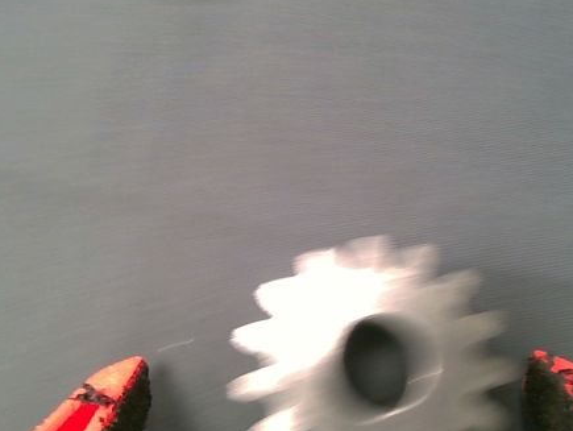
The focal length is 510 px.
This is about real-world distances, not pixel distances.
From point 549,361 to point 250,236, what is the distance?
0.210 feet

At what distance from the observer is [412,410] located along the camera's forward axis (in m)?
0.079

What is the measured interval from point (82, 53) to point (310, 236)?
69mm

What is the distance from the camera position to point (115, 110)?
0.117 meters

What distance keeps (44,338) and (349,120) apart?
80 mm

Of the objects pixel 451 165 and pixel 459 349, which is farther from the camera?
pixel 451 165

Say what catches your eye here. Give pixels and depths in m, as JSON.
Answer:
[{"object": "smaller gear", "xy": [376, 372], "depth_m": 0.097}]

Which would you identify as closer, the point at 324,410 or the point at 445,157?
the point at 324,410

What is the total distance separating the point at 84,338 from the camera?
10.5 centimetres

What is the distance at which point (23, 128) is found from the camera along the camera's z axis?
0.384 ft

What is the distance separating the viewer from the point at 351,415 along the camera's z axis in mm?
80

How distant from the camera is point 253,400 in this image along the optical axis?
0.099 meters

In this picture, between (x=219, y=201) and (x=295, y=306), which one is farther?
(x=219, y=201)

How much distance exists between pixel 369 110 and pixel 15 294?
0.087 m

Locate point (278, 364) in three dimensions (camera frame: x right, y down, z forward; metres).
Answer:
(-0.001, 0.025, 0.085)

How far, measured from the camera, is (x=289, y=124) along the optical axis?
0.373 feet

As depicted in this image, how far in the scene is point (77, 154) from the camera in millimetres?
115

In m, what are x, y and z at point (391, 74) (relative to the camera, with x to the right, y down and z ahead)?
(0.024, -0.032, 0.116)
